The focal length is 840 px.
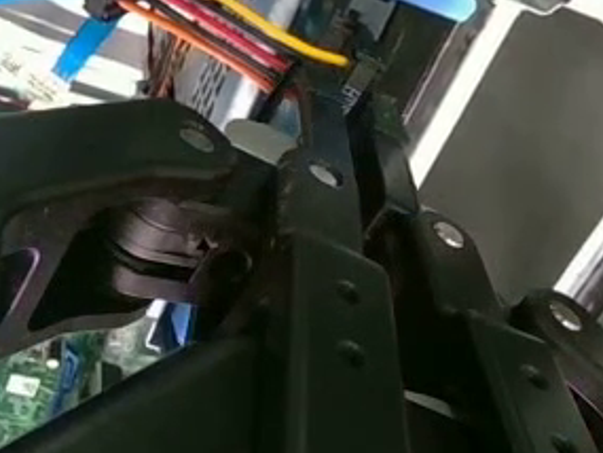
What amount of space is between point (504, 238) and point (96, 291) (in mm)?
156

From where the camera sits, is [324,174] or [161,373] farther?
[324,174]

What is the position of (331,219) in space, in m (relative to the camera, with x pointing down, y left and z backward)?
(-0.001, -0.004, -0.115)

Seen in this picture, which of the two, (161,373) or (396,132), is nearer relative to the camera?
(161,373)

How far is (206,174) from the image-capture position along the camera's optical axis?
0.112 m

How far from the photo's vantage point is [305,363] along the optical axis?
0.081 metres

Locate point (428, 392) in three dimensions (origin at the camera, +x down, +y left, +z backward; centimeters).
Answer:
(2.0, -1.6, -10.6)

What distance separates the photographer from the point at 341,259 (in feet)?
0.329

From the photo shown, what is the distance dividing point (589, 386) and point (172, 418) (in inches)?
2.36

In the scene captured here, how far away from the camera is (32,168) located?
3.62 inches

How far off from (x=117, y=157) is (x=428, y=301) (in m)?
0.045

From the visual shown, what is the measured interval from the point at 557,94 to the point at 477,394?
0.517 feet

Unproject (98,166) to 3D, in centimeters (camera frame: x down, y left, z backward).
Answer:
(-0.7, 2.4, -9.8)

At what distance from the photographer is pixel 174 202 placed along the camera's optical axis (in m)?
0.111

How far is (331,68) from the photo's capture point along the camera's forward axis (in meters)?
0.156

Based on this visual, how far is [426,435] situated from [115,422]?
34 millimetres

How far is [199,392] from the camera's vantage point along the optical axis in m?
0.083

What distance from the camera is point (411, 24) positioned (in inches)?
6.29

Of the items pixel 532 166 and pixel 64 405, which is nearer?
pixel 532 166

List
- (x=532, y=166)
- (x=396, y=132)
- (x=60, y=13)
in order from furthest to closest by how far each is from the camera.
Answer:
(x=60, y=13) → (x=532, y=166) → (x=396, y=132)

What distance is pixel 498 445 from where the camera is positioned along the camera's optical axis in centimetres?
8.7

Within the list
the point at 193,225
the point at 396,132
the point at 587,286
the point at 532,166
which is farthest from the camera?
the point at 532,166
